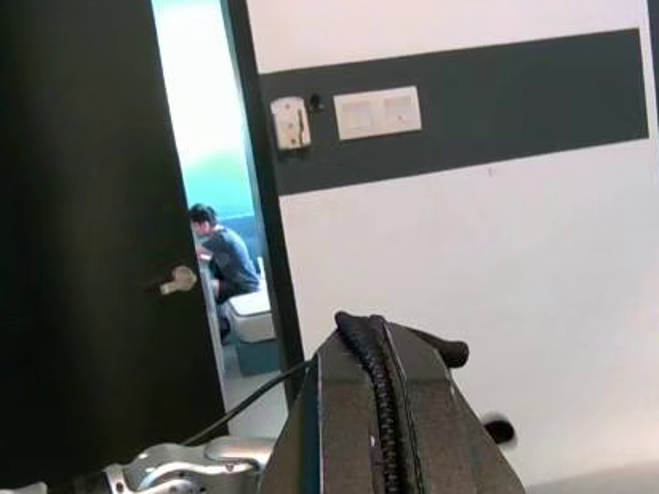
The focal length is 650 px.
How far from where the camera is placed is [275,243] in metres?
1.092

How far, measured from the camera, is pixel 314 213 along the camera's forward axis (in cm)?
108.9

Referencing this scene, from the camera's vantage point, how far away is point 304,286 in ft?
3.582

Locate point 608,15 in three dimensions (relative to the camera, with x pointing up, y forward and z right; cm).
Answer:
(40.3, 112.9, 48.5)

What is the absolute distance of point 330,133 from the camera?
1.087 metres

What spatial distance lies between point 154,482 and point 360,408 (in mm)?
385

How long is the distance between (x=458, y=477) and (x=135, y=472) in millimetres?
401

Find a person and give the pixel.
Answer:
(226, 254)

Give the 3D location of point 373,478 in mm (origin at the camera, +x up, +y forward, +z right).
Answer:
(-26, 72, 5)

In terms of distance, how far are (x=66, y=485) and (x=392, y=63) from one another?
86.5 cm

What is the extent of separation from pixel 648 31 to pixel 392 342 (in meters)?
1.248

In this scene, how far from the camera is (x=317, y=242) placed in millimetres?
1090

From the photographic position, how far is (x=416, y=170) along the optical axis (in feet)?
3.626

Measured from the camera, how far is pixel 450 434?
0.261ft

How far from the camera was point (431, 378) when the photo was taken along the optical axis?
88mm
